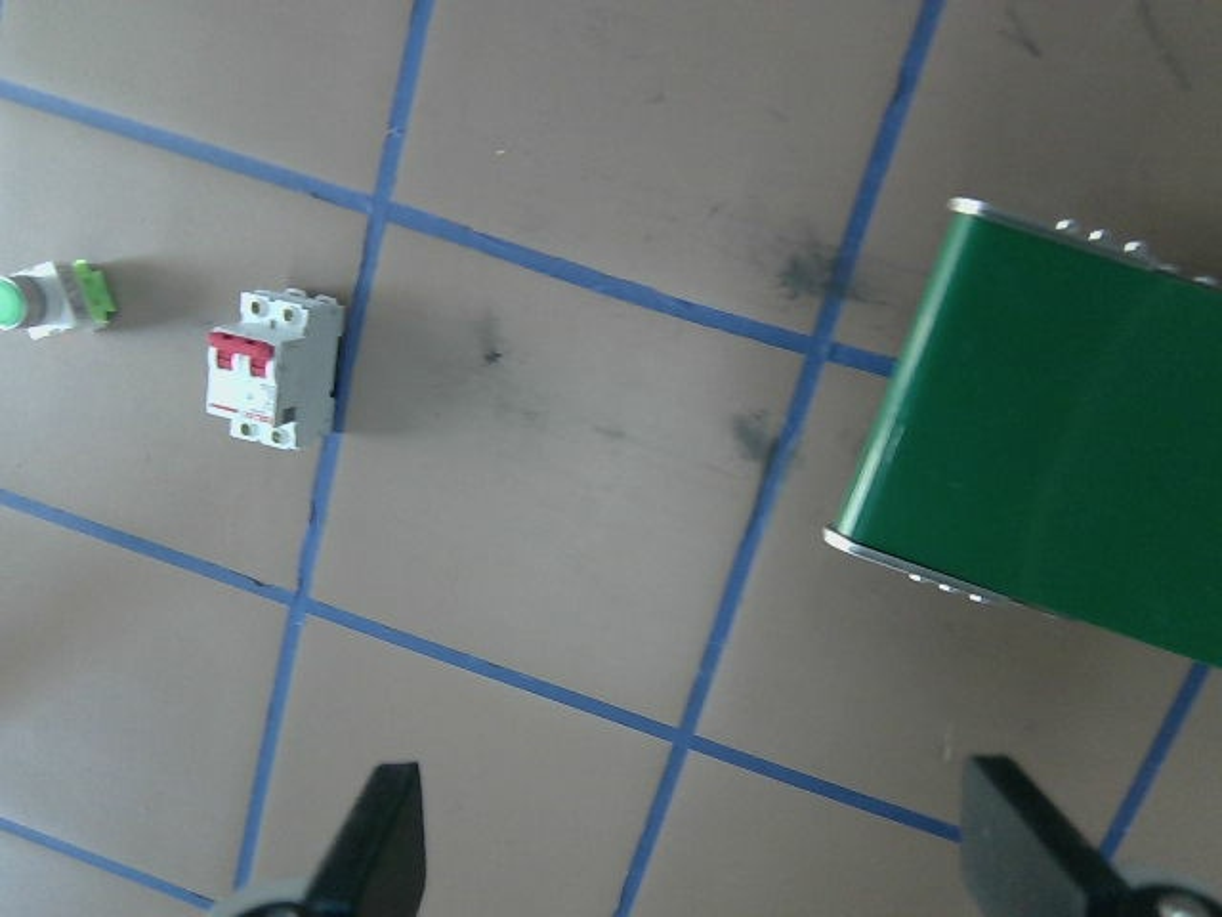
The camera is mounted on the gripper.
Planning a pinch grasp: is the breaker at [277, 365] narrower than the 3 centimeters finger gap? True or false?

false

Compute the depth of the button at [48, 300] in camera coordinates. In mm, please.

468 millimeters

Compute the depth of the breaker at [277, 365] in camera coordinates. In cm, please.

43.2 centimeters

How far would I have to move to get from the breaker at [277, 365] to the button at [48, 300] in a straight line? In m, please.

0.146 meters

